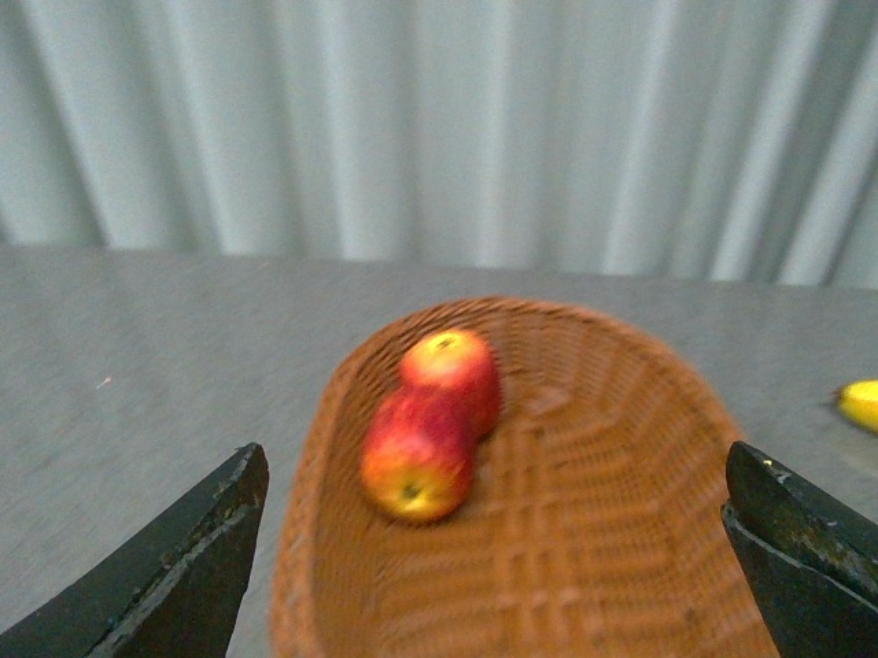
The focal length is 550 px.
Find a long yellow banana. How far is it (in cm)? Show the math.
Pixel: (855, 398)
Edge pixels: (856, 381), (856, 422)
Apparent size = 422 − 381 = 41 px
True size ≈ 2.9 cm
Distance = focal length × true size ÷ apparent size = 550 × 2.9 ÷ 41 = 38.9 cm
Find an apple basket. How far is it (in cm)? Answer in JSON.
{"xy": [586, 547], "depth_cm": 29.0}
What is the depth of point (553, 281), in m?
0.574
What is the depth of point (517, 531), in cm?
30.0
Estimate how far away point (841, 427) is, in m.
0.385
